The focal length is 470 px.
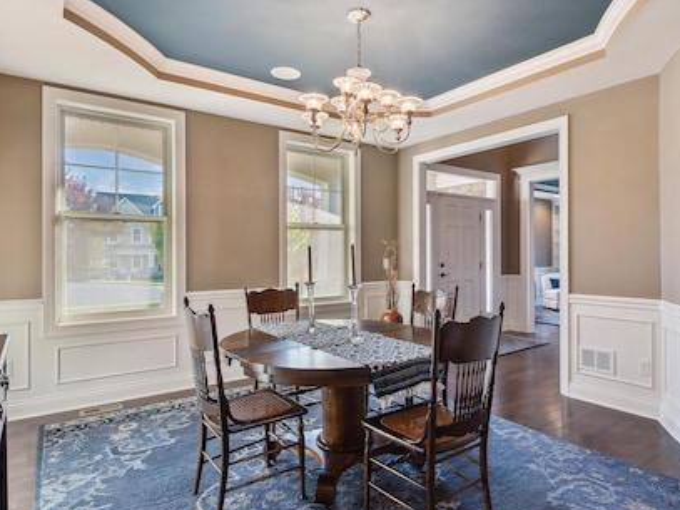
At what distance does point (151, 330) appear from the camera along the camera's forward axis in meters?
4.35

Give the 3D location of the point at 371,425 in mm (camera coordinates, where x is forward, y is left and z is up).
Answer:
(2363, -162, -818)

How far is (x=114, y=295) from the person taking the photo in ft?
14.0

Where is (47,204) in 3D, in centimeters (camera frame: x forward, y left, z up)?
(388, 229, 41)

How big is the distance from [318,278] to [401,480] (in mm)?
2958

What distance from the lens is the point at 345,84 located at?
8.91 feet

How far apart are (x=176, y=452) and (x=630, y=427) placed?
3091mm

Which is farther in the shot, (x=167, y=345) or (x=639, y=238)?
(x=167, y=345)

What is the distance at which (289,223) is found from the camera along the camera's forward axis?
516 centimetres

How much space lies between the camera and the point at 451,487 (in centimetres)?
258

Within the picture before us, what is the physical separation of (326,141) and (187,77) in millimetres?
1868

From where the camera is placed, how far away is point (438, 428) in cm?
211

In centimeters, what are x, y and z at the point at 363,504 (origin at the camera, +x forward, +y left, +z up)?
(246, -13, -123)

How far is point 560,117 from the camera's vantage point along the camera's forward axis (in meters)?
4.00

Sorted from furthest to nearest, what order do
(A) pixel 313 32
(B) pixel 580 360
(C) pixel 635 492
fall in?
(B) pixel 580 360, (A) pixel 313 32, (C) pixel 635 492

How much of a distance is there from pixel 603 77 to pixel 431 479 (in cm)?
319

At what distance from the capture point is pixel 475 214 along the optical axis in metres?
6.82

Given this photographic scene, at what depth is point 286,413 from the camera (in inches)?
99.8

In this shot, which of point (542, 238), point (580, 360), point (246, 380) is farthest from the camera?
point (542, 238)

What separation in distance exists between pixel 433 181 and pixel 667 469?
456 centimetres

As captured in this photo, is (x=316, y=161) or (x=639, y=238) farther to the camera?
(x=316, y=161)

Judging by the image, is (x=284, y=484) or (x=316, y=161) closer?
(x=284, y=484)

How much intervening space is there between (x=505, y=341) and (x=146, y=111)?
5.02 meters
